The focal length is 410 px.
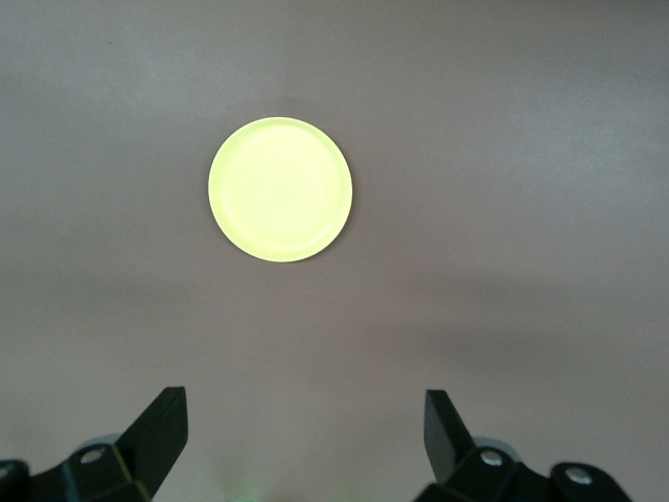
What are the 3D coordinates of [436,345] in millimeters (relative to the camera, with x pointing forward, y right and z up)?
(574, 141, -132)

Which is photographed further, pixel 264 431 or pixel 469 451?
pixel 264 431

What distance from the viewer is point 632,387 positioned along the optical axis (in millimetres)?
579

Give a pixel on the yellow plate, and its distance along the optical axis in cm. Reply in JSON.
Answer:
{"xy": [280, 188], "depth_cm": 53.5}

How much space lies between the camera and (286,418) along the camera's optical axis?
60.0 centimetres

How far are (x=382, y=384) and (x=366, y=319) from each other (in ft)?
0.333

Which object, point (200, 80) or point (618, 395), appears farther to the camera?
point (618, 395)

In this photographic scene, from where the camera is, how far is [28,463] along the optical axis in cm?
62.1

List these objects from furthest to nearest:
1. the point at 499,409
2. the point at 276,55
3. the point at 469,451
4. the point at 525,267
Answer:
the point at 499,409 → the point at 525,267 → the point at 276,55 → the point at 469,451

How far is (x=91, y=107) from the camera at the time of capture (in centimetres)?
51.8

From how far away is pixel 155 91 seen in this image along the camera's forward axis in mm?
514

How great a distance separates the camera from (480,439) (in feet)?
1.965

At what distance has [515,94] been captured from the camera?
1.677ft

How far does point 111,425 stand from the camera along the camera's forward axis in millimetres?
608

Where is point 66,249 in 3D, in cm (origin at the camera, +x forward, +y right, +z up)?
(55.6, -37.5, 0.4)

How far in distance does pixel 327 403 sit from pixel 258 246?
0.252 m

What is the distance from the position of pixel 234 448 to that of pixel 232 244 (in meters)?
0.314

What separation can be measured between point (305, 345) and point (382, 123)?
12.64 inches
